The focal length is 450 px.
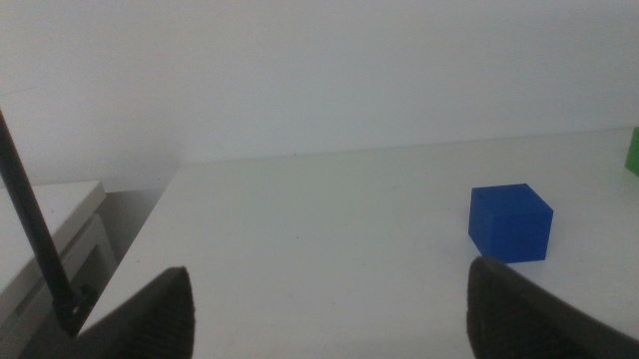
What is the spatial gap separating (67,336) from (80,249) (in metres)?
0.132

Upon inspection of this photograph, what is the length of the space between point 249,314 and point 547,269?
0.254 meters

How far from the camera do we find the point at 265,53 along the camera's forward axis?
0.597 meters

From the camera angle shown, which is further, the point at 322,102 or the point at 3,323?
the point at 322,102

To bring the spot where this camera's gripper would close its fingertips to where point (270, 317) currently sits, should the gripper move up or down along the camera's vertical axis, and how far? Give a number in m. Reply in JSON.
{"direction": "down", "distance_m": 0.080}

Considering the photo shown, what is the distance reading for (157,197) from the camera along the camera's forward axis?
70.0cm

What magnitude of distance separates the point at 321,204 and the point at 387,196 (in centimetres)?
7.8

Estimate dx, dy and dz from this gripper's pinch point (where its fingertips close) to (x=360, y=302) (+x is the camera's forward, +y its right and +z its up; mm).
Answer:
(251, 30, -70)

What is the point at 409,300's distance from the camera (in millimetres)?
368

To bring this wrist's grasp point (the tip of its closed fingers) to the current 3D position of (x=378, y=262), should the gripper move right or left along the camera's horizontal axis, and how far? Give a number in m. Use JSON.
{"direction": "right", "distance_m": 0.051}

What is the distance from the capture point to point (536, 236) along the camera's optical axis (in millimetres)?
383

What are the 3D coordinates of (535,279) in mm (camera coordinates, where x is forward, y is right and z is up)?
(376, 179, -83)

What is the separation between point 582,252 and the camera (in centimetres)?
40.2

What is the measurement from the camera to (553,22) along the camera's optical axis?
1.901ft

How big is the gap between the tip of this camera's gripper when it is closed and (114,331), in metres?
0.055

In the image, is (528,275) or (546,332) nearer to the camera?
(546,332)

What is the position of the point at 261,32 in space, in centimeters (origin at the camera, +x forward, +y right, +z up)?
(58.3, -7.5, 19.0)

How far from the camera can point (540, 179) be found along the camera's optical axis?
53.1 centimetres

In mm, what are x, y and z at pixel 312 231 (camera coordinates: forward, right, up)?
(474, -7, -55)

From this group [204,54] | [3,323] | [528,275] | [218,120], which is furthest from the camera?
[218,120]

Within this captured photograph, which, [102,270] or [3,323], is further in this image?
[102,270]

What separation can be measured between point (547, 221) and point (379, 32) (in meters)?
0.325

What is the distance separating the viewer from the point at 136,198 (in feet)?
2.300

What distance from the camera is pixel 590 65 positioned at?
0.604m

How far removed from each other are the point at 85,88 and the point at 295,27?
0.977ft

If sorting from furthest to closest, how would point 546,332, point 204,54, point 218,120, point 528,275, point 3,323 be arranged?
1. point 218,120
2. point 204,54
3. point 3,323
4. point 528,275
5. point 546,332

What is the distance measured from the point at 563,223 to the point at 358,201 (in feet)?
0.688
